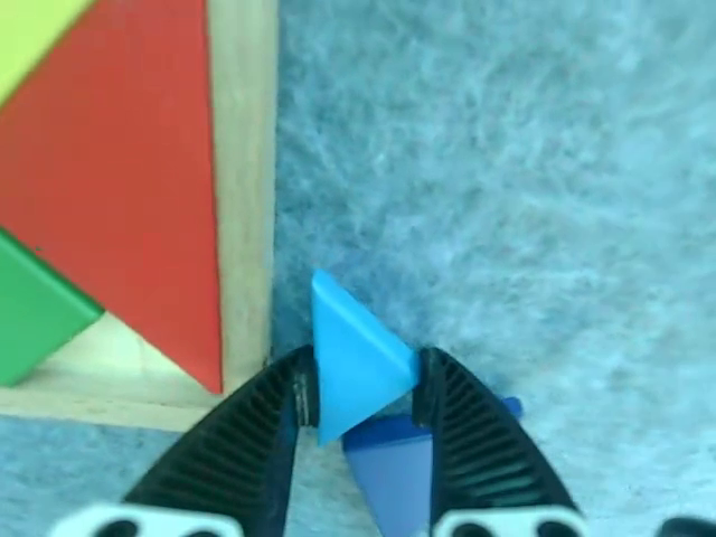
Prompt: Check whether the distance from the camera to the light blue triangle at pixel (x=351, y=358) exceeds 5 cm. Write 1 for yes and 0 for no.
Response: 1

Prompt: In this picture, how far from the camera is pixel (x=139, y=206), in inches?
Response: 4

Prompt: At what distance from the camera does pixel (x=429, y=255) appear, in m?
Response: 0.11

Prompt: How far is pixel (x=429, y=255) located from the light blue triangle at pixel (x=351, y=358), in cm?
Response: 3

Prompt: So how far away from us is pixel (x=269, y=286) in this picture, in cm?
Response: 11

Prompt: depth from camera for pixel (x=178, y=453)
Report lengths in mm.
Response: 87

